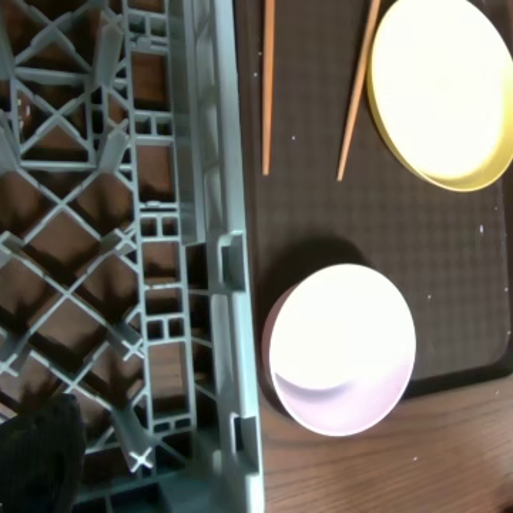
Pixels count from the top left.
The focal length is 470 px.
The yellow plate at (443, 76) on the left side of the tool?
No.
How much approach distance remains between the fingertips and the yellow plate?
392mm.
